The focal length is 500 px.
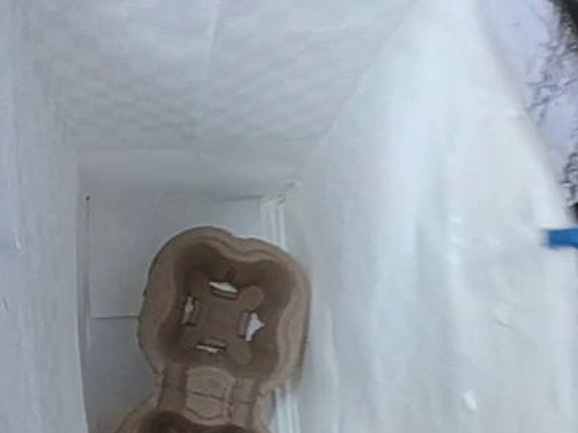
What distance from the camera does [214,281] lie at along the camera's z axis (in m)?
0.36

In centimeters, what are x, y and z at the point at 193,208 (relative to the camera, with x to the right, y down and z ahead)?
(-7.2, -0.7, 37.8)

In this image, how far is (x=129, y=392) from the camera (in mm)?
328

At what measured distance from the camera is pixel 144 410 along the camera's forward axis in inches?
11.41

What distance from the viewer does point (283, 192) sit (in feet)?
1.26

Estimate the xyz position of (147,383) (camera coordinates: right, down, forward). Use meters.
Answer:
(-0.101, 0.117, 0.333)

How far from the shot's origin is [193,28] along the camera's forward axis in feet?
0.72

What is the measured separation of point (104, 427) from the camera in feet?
1.04

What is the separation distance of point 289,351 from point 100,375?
135 mm

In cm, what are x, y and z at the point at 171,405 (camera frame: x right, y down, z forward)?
(-7.5, 11.9, 29.8)

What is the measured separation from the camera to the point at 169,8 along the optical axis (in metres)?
0.21

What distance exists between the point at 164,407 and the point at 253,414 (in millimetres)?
58

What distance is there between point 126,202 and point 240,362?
0.478ft

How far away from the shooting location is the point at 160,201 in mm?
373

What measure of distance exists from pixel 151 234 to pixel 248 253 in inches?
3.19

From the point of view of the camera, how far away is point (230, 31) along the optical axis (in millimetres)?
223

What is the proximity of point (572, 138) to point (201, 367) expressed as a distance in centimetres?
47.0

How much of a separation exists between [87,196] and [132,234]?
4.6 centimetres
